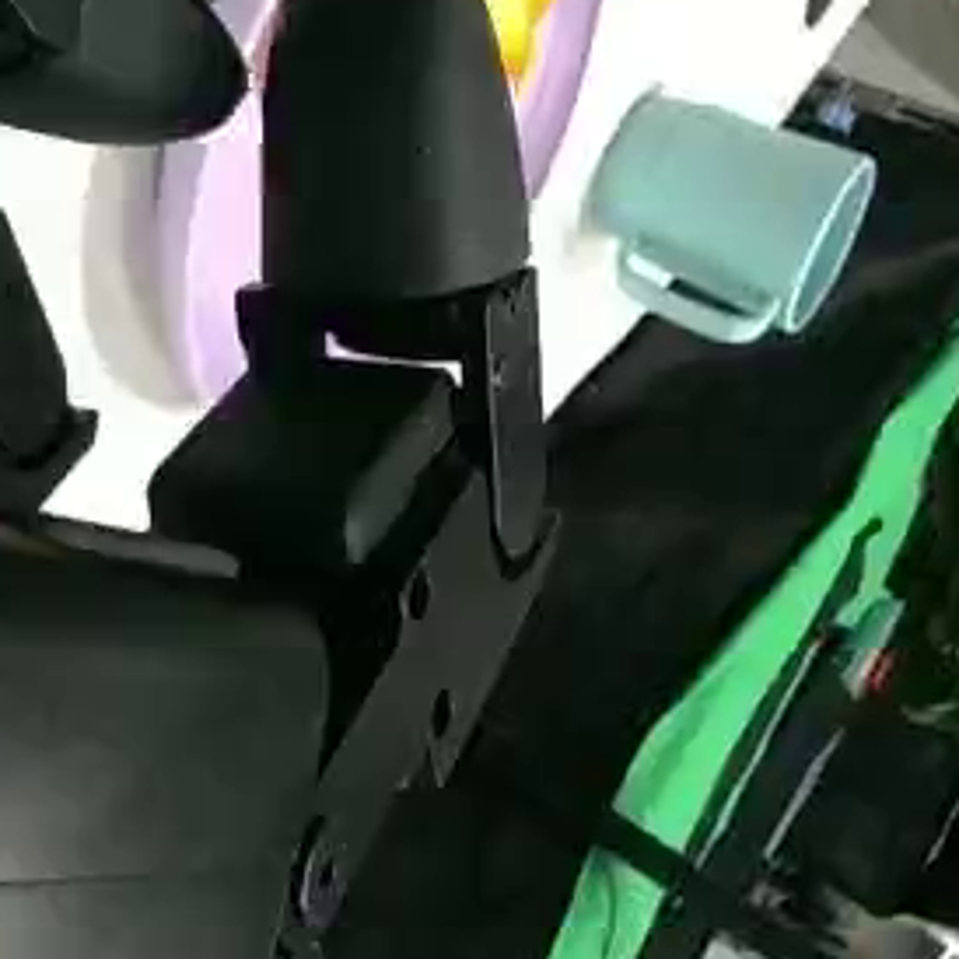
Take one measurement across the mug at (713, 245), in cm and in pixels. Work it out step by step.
Physical size ~ 8.7 cm
Opposite edges: (686, 326), (754, 124)
Size in pixels = sqrt((754 - 686)**2 + (326 - 124)**2) = 213 px
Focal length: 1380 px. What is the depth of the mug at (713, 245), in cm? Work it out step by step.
Distance from the camera = focal length * physical size / size in pixels = 1380 * 8.7 / 213 = 56.4 cm
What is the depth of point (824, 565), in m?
1.050
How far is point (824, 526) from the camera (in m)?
0.997
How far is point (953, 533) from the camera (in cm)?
373.3
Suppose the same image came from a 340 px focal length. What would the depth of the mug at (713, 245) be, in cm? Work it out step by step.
Distance from the camera = focal length * physical size / size in pixels = 340 * 8.7 / 213 = 13.9 cm
